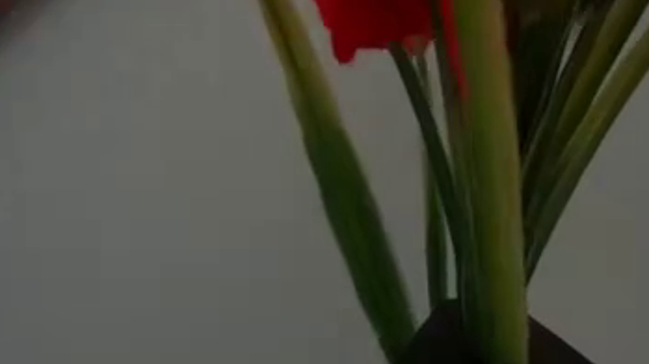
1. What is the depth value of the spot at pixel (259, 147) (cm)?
Somewhere near 42.3 centimetres.
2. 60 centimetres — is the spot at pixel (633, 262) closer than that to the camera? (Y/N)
Y
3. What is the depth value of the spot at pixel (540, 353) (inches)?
That's 3.1 inches.
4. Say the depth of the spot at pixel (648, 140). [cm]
Roughly 42.0 centimetres from the viewpoint.
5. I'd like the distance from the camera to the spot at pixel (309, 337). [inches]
The spot at pixel (309, 337) sits about 14.1 inches away.
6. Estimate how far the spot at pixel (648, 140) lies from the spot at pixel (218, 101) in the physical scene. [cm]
Best guess: 31.3 centimetres.
